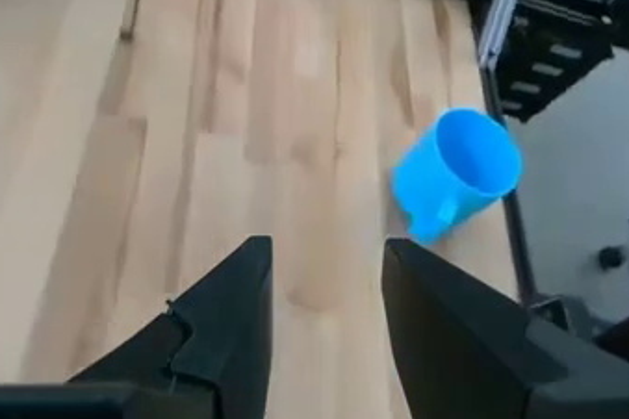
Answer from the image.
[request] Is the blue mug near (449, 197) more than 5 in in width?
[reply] No.
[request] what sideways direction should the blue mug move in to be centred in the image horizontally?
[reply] Left.
